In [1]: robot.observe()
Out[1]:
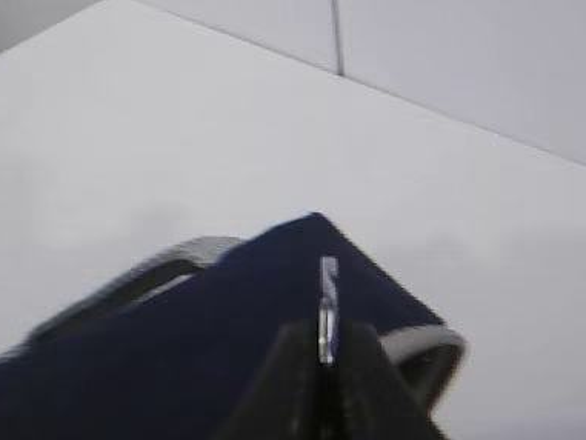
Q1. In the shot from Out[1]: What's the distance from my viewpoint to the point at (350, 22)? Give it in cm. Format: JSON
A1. {"answer_cm": 61.0}

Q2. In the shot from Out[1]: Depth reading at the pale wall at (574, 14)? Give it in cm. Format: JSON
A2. {"answer_cm": 47.0}

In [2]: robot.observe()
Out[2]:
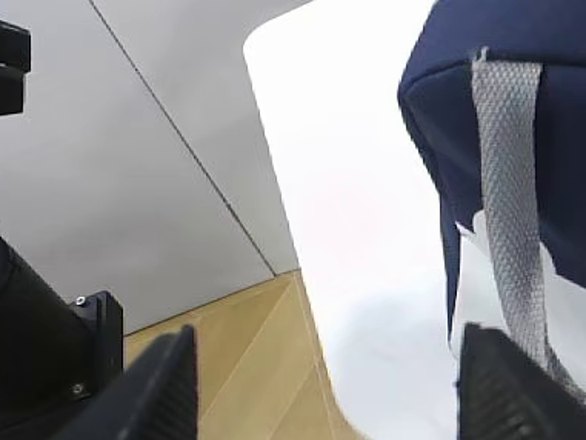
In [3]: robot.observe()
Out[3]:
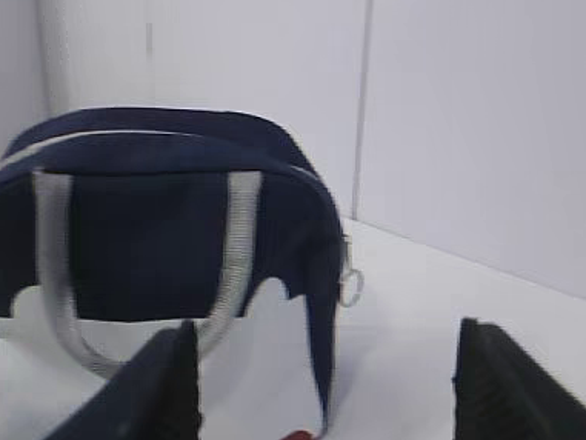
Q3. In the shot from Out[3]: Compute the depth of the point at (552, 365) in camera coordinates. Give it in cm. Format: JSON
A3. {"answer_cm": 63.5}

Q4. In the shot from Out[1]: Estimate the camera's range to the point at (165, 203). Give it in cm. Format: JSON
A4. {"answer_cm": 55.7}

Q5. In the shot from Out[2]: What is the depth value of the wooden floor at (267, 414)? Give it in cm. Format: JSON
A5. {"answer_cm": 139.1}

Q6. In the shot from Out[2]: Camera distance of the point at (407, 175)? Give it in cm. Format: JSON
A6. {"answer_cm": 50.9}

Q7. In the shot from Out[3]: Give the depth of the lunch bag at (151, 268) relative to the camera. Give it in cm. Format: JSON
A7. {"answer_cm": 45.4}

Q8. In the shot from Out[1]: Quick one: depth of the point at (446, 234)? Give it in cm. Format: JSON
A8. {"answer_cm": 49.6}

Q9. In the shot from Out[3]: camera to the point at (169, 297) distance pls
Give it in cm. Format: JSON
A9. {"answer_cm": 45.7}

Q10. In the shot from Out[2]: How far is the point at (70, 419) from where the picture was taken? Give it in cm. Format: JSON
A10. {"answer_cm": 46.4}

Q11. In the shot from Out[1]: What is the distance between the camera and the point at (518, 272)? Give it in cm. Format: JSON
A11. {"answer_cm": 46.3}

